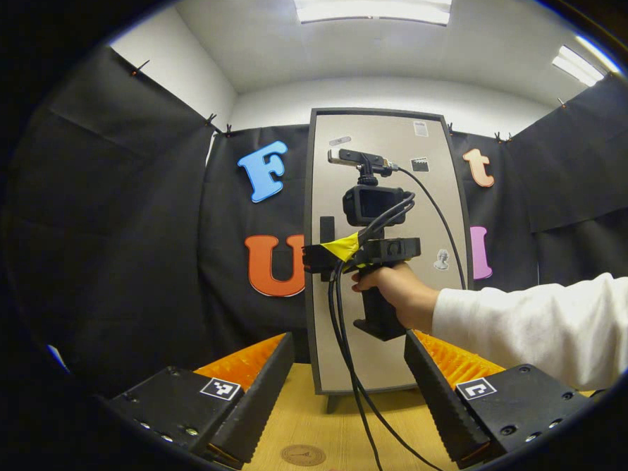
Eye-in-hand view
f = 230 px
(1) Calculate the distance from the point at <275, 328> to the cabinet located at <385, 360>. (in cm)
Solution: 55.1 centimetres.
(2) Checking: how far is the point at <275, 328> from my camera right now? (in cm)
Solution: 84.8 centimetres.
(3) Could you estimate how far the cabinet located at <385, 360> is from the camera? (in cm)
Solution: 40.9 centimetres.
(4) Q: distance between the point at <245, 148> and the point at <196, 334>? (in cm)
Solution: 105.6 centimetres.
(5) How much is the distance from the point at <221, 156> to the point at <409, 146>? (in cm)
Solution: 98.1 centimetres.
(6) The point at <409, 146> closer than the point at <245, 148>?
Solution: Yes.
